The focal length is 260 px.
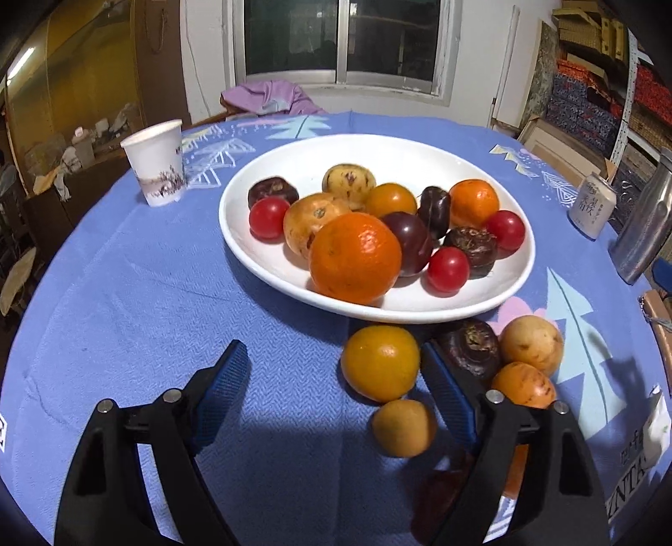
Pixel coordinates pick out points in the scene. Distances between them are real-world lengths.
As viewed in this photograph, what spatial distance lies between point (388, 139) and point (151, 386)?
12.86 inches

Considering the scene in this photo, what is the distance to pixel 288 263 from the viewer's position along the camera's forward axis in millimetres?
167

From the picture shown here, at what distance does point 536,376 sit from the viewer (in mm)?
87

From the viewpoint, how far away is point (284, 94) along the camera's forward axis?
81.7cm

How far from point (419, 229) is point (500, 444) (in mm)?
119

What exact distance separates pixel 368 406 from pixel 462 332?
0.062 meters

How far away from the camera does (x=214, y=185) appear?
0.260m

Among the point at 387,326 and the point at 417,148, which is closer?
the point at 387,326

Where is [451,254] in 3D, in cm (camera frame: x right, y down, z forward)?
(7.1, -1.3, 14.1)

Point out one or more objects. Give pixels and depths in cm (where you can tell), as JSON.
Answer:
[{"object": "purple cloth", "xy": [269, 99], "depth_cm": 82.6}, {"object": "drink can", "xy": [591, 206]}, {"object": "white oval plate", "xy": [269, 256], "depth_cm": 16.8}, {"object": "paper cup", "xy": [158, 162], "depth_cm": 20.1}, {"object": "yellow-orange fruit", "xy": [380, 363], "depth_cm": 10.3}]

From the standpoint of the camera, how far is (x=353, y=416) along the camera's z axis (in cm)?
11.3

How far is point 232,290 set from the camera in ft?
0.534

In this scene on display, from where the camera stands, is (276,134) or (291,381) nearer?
(291,381)

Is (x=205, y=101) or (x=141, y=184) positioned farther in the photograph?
(x=205, y=101)

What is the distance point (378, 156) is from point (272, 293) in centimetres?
20.8

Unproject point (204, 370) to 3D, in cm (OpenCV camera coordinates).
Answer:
(-4.9, 3.6, 8.6)

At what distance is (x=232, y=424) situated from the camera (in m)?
0.106

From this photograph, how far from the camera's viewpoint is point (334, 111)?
1.121 meters
